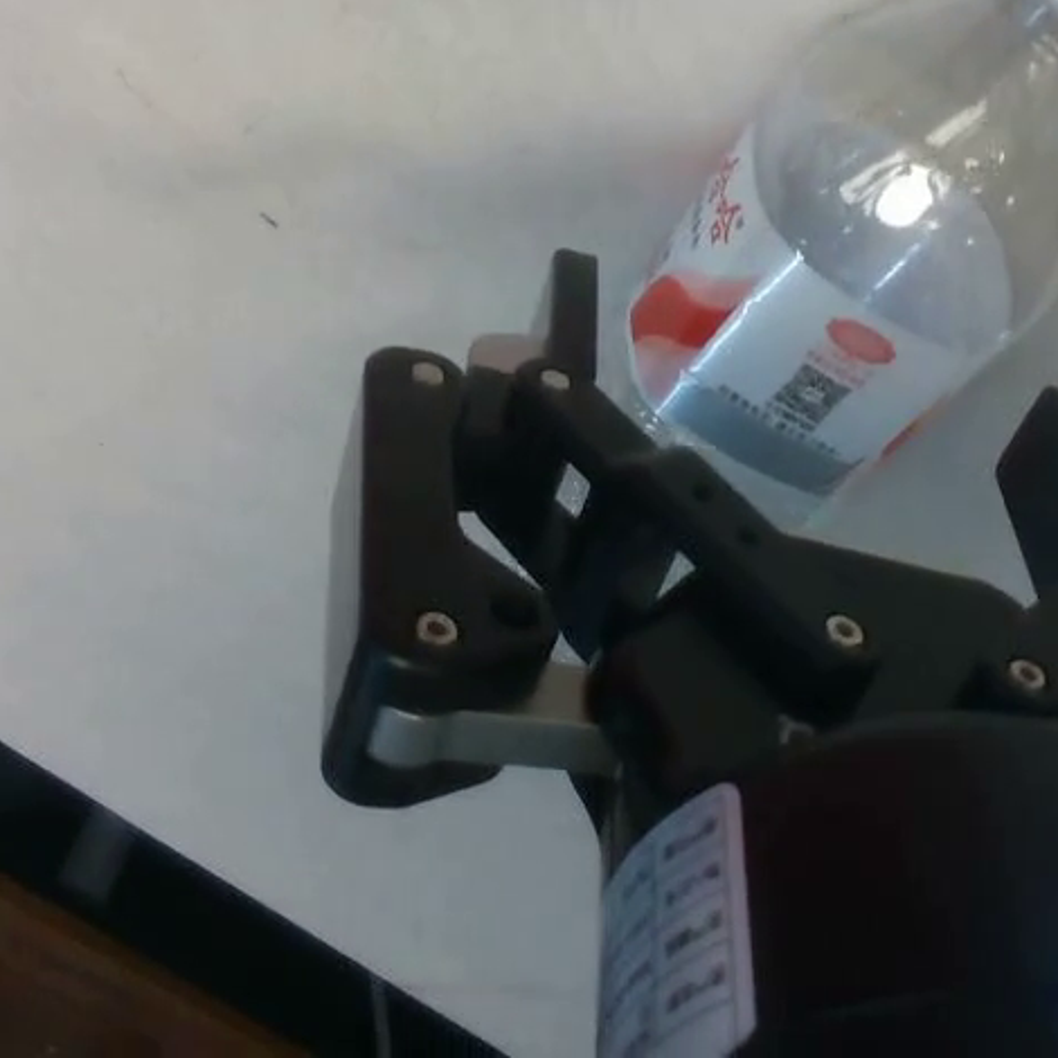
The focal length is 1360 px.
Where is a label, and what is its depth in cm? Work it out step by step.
Position in the image: (761, 359)
Edge pixels: (672, 237), (878, 454)
Apparent size = √((878 - 672)² + (454 - 237)²) = 299 px
Physical size ≈ 6.0 cm
Depth = focal length · physical size / apparent size = 1360 · 6.0 / 299 = 27.3 cm
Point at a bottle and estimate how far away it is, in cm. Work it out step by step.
Position in the image: (876, 237)
Edge pixels: (776, 92), (1055, 290)
Apparent size = √((1055 - 776)² + (290 - 92)²) = 342 px
Physical size ≈ 6.6 cm
Depth = focal length · physical size / apparent size = 1360 · 6.6 / 342 = 26.2 cm
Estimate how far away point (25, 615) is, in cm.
46.7
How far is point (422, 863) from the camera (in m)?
0.561
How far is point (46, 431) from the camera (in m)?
0.396
